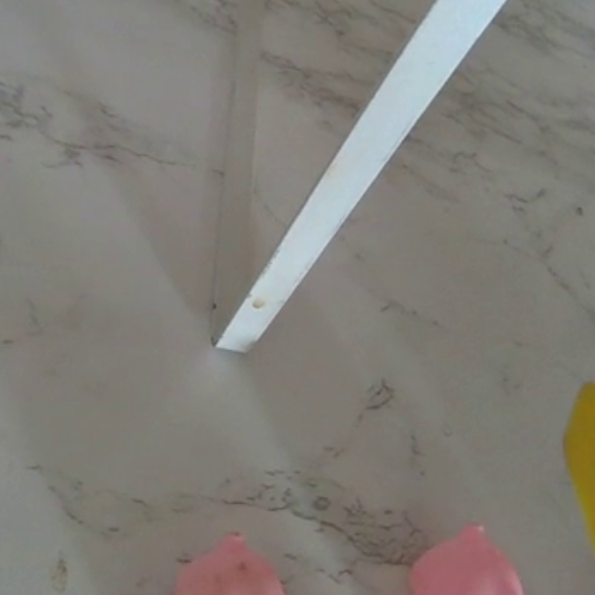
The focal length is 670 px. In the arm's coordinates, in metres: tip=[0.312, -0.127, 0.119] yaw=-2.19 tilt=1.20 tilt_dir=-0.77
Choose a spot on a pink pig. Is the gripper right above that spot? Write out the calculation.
Pink pig: pixel (232, 590)
Going straight down, the gripper lands at: (104, 555)
Gap right in the picture ≈ 0.028 m
Gap up in the picture ≈ -0.010 m
Picture right, in the arm's axes = (cos(yaw), sin(yaw)) = (cos(-2.19), sin(-2.19)) = (-0.580, -0.814)
Picture up, in the arm's axes = (-sin(yaw), cos(yaw)) = (0.814, -0.580)
Move = gap right × picture right + gap up × picture up = 0.028 × (-0.580, -0.814) + (-0.010) × (0.814, -0.580) = (-0.024, -0.017) m
Target = tip + move = (0.312, -0.127) + (-0.024, -0.017) = (0.288, -0.144) m
Distance to move = √((-0.024)² + (-0.017)²) = 0.029 m
Lined up (within 0.02 m)? 0.029 ≥ 0.02, so no
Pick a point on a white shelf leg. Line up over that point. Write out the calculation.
White shelf leg: pixel (417, 90)
Going straight down, the gripper lands at: (104, 555)
Gap right in the picture ≈ 0.030 m
Gap up in the picture ≈ 0.064 m
Picture right, in the arm's axes = (cos(yaw), sin(yaw)) = (cos(-2.19), sin(-2.19)) = (-0.580, -0.814)
Picture up, in the arm's axes = (-sin(yaw), cos(yaw)) = (0.814, -0.580)
Move = gap right × picture right + gap up × picture up = 0.030 × (-0.580, -0.814) + 0.064 × (0.814, -0.580) = (0.035, -0.062) m
Target = tip + move = (0.312, -0.127) + (0.035, -0.062) = (0.347, -0.189) m
Distance to move = √(0.035² + (-0.062)²) = 0.071 m
Lined up to begin with (within 0.02 m)? 0.071 ≥ 0.02, so no
